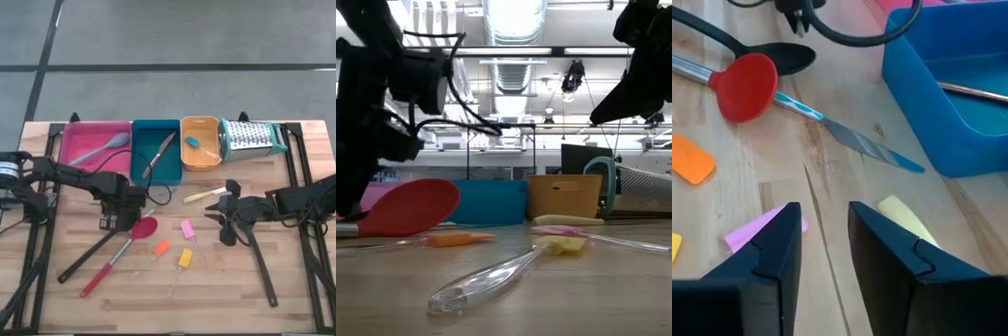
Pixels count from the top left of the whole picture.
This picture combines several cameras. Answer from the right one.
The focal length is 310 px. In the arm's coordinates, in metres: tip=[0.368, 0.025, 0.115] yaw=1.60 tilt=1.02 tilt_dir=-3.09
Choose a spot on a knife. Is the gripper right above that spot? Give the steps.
Knife: at (863, 142)
Spot straight below the gripper: (821, 304)
Offset right in the image ≈ 0.046 m
Offset up in the image ≈ 0.149 m
Image right, in the arm's axes = (cos(yaw), sin(yaw)) = (cos(1.60), sin(1.60)) = (-0.029, 1.000)
Image up, in the arm's axes = (-sin(yaw), cos(yaw)) = (-1.000, -0.029)
Move = offset right × image right + offset up × image up = 0.046 × (-0.029, 1.000) + 0.149 × (-1.000, -0.029) = (-0.150, 0.042) m
Goal = tip + move = (0.368, 0.025) + (-0.150, 0.042) = (0.218, 0.067) m
Distance to move = √((-0.150)² + 0.042²) = 0.156 m
Lined up (within 0.02 m)? 0.156 ≥ 0.02, so no
